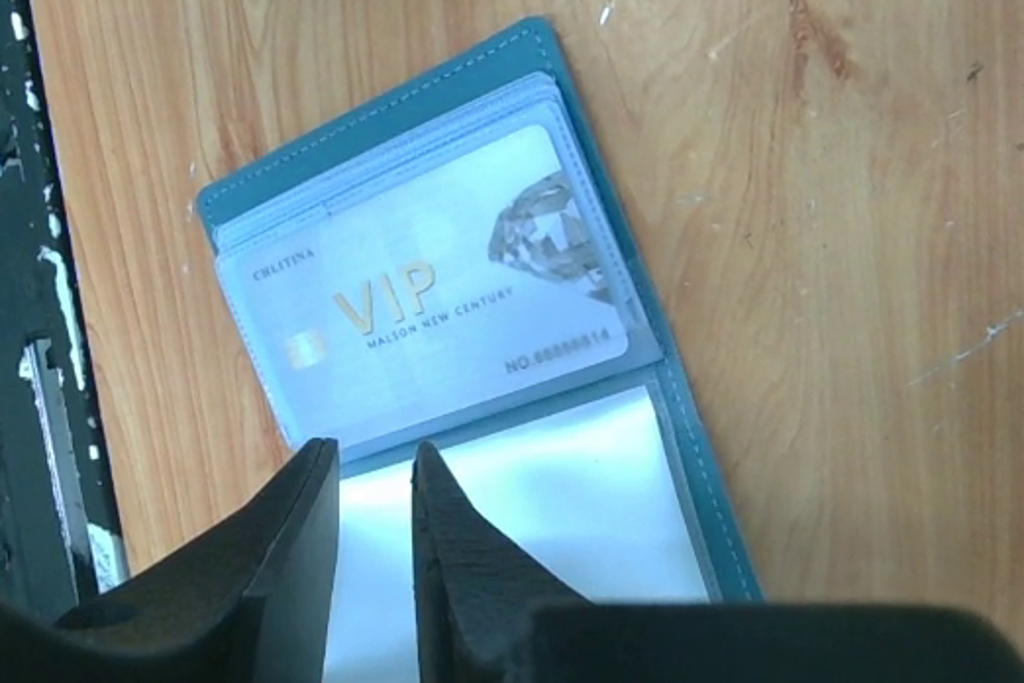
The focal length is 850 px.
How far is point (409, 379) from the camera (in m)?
0.204
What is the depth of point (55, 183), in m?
0.252
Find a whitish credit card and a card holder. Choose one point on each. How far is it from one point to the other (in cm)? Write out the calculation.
Whitish credit card: at (424, 305), depth ≈ 19.9 cm
Card holder: at (430, 209), depth ≈ 19.4 cm
Offset in the image plane ≈ 2.2 cm
Depth offset = 19.9 - 19.4 = 0.5 cm
Total distance = √(offset in the image plane² + depth offset²) = √(2.2² + 0.5²) = 2.3 cm
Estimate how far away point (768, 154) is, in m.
0.181
